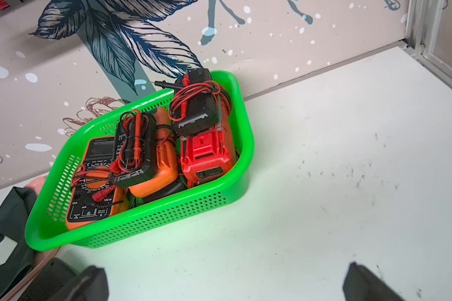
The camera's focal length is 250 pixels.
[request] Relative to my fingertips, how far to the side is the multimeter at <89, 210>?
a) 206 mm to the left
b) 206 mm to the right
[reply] a
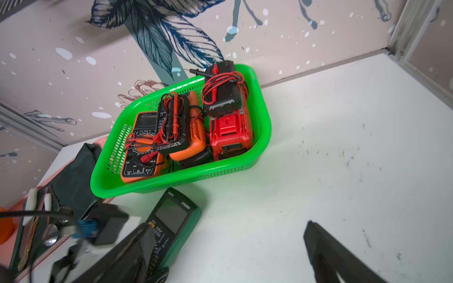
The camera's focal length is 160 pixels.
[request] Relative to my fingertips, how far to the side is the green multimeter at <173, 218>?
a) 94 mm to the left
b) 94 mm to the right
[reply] a
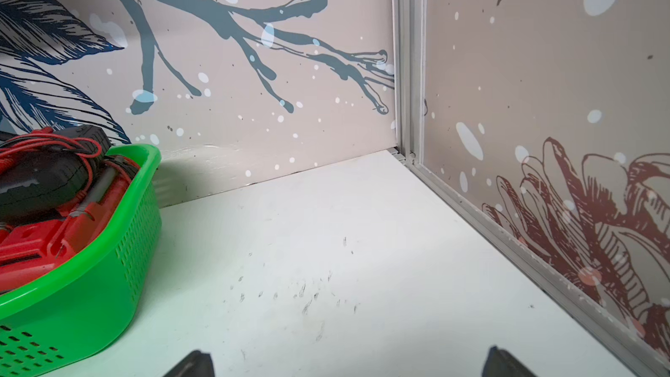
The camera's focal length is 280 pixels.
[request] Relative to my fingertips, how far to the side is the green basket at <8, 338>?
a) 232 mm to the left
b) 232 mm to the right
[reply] a
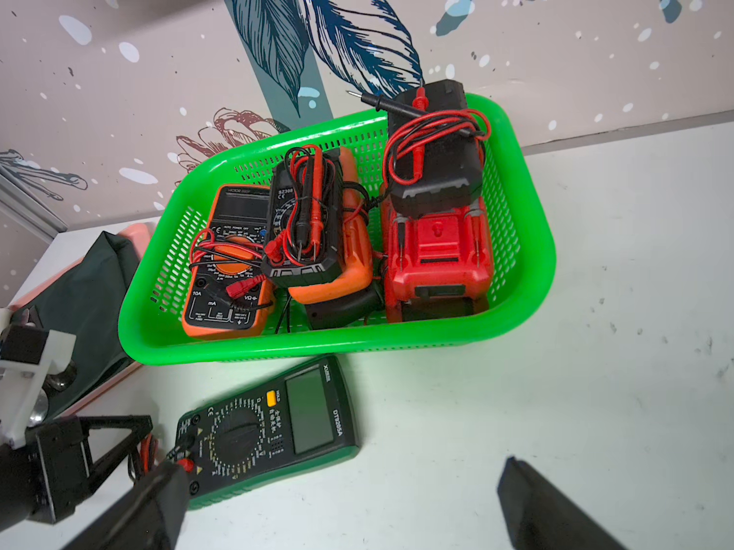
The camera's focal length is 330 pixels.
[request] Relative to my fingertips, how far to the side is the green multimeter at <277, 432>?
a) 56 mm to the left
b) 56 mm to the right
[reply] a
